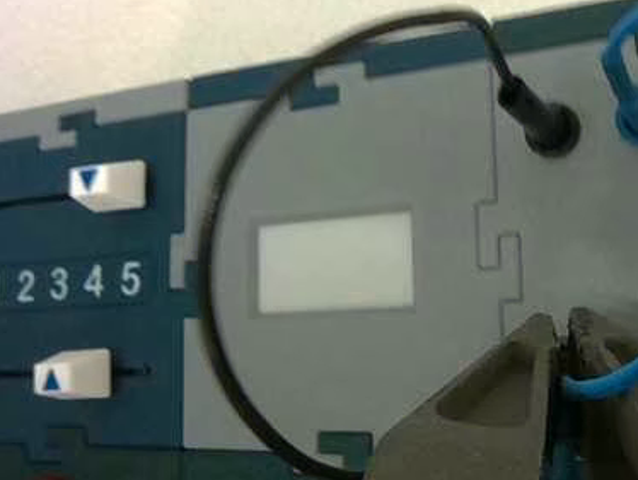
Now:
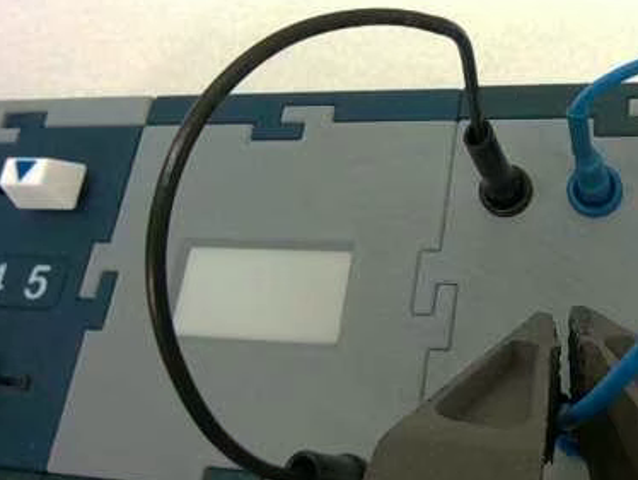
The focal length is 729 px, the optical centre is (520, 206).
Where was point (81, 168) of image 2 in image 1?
[139, 165]
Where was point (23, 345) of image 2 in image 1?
[134, 338]
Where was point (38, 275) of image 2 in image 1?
[130, 272]
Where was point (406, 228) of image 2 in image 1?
[459, 182]
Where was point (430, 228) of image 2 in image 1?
[482, 179]
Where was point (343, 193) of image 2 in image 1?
[391, 154]
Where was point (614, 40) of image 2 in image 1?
out of view
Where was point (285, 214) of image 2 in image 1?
[339, 183]
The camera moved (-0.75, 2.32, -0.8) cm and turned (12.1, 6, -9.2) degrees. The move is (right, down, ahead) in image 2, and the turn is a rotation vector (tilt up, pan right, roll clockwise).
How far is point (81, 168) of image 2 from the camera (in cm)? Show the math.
Same point in image 1: (139, 165)
Lens distortion: small
With the camera's turn undone = (139, 165) rotated by (-12.1, -6, 9.2) degrees = (35, 250)
Disparity in y = 250 - 168 = 82 px
Pixels from centre = 250 - 206 = 44 px
Depth = (focal length * move down - pixels from centre * move ahead) / disparity = (729 * 2.32 - 44 * (-0.8)) / 82 = (1691.28 - (-35.2)) / 82 = 1726.48 / 82 = 21.1 cm
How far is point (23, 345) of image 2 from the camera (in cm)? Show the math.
Same point in image 1: (134, 338)
Lens distortion: too large to triangulate
Depth by eye ~ 19.9 cm
